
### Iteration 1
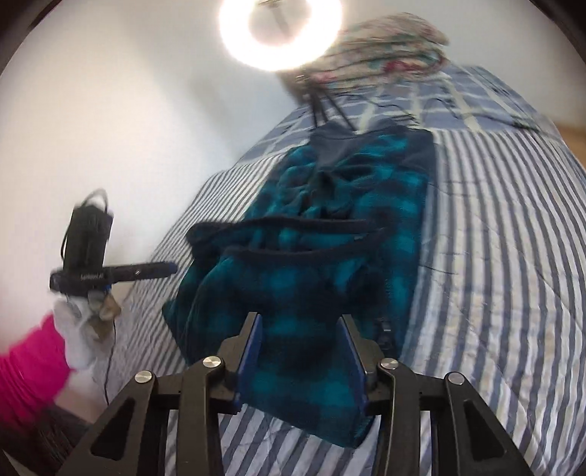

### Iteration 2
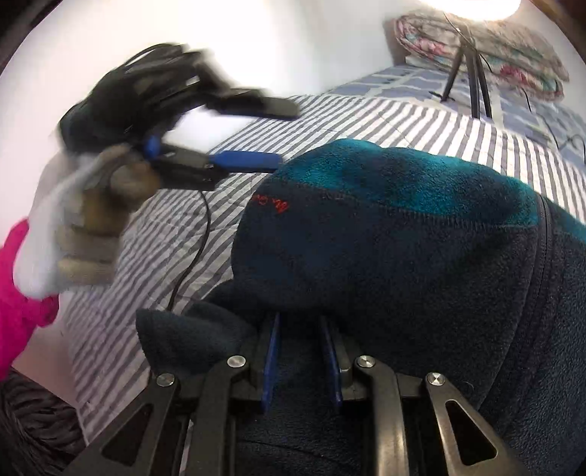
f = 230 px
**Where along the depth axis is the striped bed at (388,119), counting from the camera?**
37.1 cm

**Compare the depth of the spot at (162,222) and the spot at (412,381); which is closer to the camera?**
The spot at (412,381)

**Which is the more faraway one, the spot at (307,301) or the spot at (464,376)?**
The spot at (307,301)

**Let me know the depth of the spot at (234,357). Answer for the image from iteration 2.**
7.7 cm

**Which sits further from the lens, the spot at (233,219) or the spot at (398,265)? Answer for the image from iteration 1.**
The spot at (233,219)

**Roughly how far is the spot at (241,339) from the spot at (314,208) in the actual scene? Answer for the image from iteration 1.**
21.6 cm

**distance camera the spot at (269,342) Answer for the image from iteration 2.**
8.9 cm

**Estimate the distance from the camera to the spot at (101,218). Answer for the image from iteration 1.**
22.4 cm

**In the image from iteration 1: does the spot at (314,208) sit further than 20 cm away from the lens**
Yes

